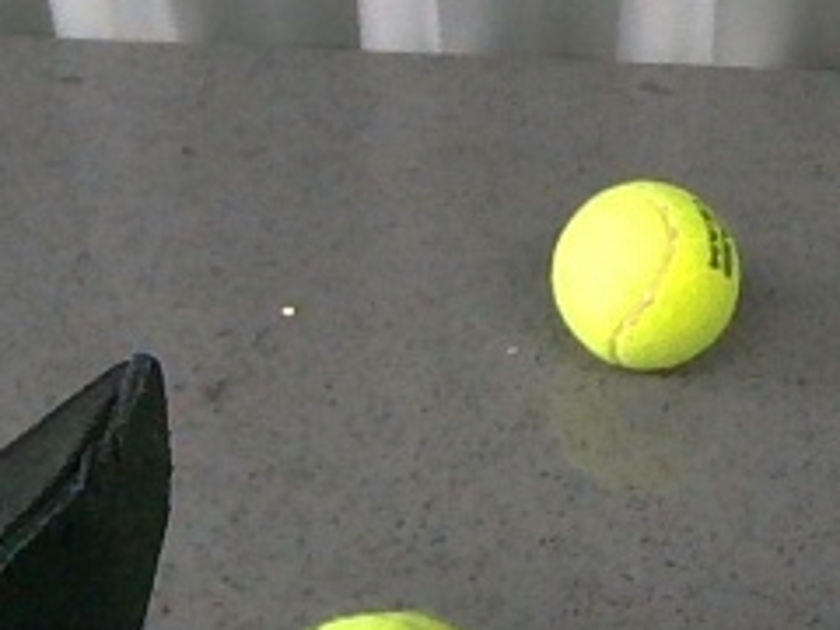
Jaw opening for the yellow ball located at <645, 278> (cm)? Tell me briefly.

About 6.5 centimeters.

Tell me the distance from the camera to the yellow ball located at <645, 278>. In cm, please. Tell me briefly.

48.0 centimeters, roughly.

